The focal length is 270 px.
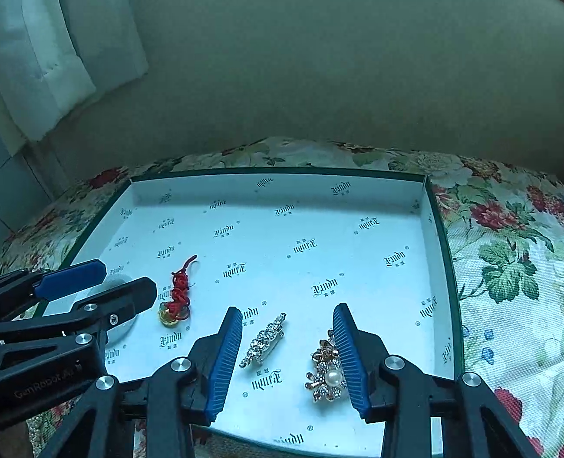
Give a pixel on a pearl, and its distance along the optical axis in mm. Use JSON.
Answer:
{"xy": [333, 377], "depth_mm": 123}

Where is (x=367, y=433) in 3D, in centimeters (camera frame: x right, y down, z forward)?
(4.7, 11.2, 10.9)

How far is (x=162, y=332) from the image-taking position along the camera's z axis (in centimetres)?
17.4

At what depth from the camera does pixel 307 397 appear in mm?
131

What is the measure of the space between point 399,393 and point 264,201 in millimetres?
220

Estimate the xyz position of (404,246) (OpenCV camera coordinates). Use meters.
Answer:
(0.098, 0.013, 0.197)

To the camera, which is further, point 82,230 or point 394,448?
point 82,230

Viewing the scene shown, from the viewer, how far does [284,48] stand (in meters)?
0.33

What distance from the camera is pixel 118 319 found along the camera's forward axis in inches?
4.12

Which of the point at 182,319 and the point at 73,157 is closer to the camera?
the point at 182,319

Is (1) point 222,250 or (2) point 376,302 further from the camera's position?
(1) point 222,250

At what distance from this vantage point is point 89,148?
493 mm

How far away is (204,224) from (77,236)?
0.717 ft

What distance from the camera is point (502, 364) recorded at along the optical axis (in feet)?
0.38

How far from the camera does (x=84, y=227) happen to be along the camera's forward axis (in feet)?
1.06

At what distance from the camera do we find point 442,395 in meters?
0.06

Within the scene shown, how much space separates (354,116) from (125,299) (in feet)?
1.31

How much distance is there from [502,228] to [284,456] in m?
0.29
